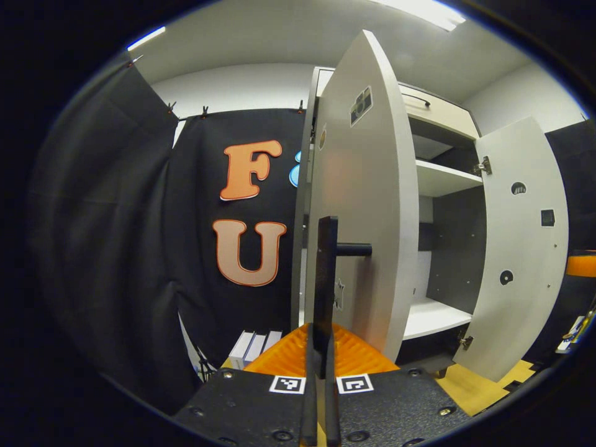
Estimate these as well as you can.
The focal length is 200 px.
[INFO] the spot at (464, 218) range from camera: 0.418 m
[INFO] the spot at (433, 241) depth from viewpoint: 0.564 m
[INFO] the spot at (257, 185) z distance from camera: 0.832 m
